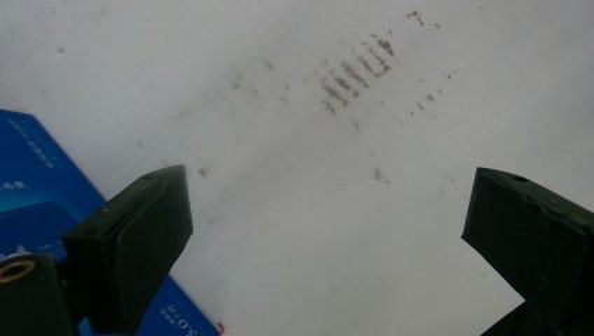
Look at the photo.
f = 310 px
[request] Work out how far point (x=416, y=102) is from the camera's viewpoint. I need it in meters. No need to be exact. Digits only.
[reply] 0.25
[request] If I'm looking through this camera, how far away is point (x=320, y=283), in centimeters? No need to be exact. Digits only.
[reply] 26
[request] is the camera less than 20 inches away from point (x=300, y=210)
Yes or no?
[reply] Yes.
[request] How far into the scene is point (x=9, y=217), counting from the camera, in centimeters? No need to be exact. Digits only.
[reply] 17
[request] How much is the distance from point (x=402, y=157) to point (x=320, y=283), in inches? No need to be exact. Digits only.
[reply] 5
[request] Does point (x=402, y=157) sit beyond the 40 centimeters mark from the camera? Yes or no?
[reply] No.
